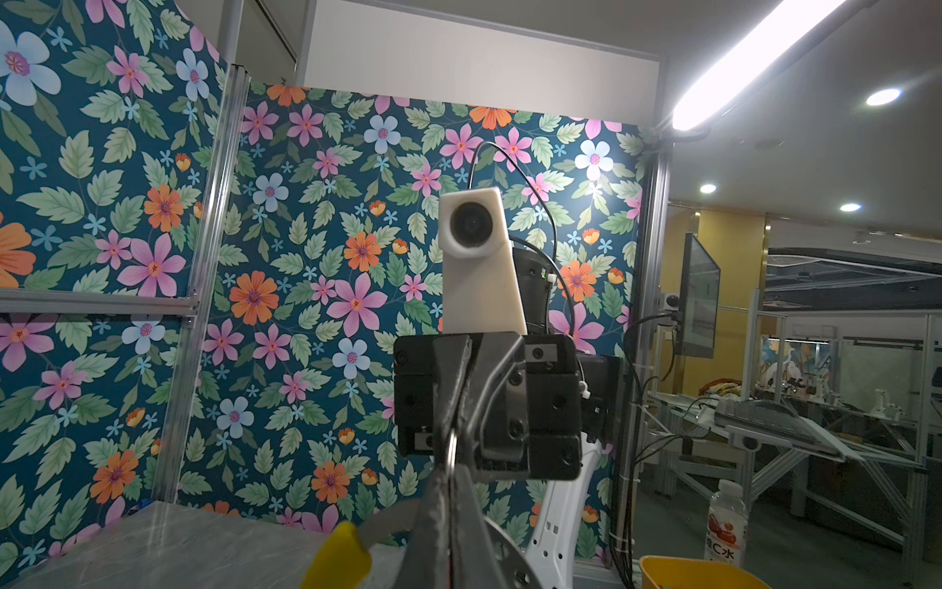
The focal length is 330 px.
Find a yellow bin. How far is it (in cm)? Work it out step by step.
Location: (721, 571)
Opposite edges: (642, 572), (747, 572)
Apparent size = 747 - 642 = 105 px
True size ~ 20.9 cm
Distance = focal length * true size / apparent size = 330 * 20.9 / 105 = 65.7 cm
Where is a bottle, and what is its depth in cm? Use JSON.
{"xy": [727, 522], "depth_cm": 71.2}
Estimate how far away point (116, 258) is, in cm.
60.0
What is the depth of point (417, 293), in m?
0.78
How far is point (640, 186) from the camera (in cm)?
76.7
